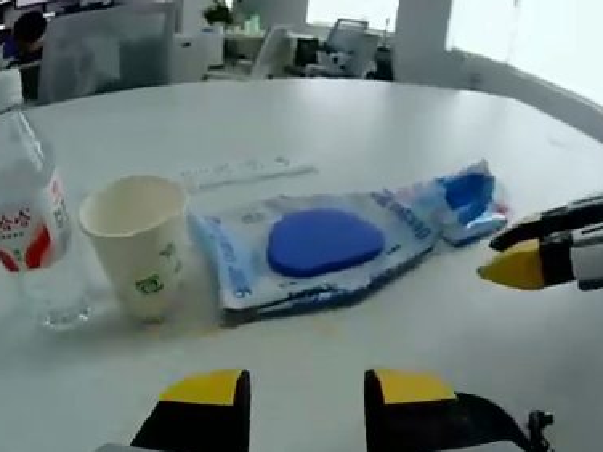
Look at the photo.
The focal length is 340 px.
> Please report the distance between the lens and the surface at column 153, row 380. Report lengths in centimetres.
About 19 cm from the camera.
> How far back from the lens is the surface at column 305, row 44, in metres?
About 2.64 m.
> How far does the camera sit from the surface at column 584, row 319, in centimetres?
Around 21 cm.
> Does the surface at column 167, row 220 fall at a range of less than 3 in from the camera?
No.
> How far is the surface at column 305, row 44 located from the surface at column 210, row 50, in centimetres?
Around 81 cm, point to point.
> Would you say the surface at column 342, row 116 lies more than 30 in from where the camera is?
No.
